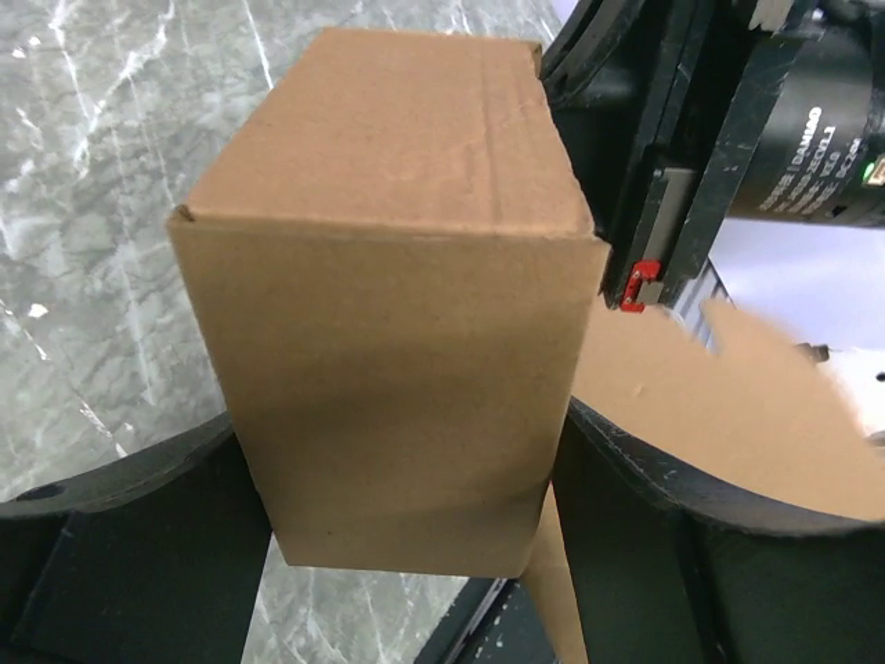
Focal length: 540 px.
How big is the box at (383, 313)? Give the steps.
Physical span ≈ 13.0 cm
Endpoints: (367, 567), (401, 33)
Span in the image = √((401 − 367)² + (567 − 33)²) = 535 px
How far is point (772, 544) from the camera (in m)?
0.048
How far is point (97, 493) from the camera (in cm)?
7.5
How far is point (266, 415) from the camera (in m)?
0.095
